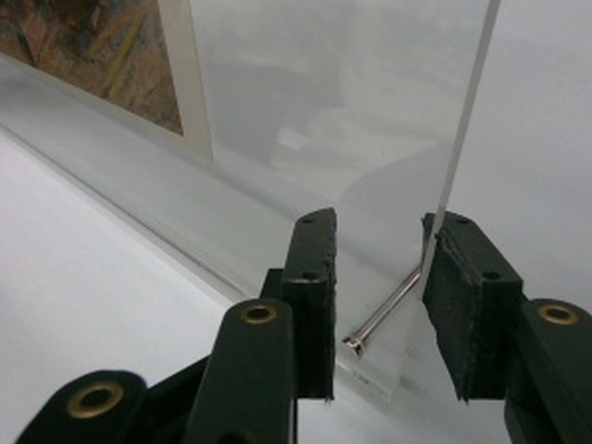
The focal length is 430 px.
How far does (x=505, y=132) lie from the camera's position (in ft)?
0.61

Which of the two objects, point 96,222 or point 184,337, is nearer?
point 184,337

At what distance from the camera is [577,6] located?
225 millimetres

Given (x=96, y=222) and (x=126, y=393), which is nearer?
(x=126, y=393)

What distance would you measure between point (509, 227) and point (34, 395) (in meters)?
0.19

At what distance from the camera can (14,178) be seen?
0.24 metres

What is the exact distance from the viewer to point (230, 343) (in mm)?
65

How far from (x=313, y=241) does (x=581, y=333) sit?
51 millimetres

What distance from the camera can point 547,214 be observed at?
15.9 centimetres

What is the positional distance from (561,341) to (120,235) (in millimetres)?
187

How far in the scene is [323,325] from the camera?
0.253 feet

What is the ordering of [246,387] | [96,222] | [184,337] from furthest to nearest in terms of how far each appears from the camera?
[96,222] → [184,337] → [246,387]

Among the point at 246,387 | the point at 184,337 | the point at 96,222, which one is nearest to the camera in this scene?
the point at 246,387

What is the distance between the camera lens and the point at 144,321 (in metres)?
0.18

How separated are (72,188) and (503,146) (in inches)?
8.24

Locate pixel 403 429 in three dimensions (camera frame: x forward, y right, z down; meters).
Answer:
(0.135, 0.034, 0.066)

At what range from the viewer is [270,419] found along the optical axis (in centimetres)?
5.1

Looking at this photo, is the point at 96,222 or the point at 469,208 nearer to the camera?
the point at 469,208

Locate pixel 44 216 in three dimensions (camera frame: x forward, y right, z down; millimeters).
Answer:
(223, -120, -3)

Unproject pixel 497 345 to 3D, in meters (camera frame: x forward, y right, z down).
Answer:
(0.072, 0.035, 0.022)

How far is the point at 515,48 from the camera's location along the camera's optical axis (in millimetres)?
216

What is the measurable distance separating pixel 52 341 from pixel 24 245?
2.23 inches

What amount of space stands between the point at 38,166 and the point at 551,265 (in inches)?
9.98
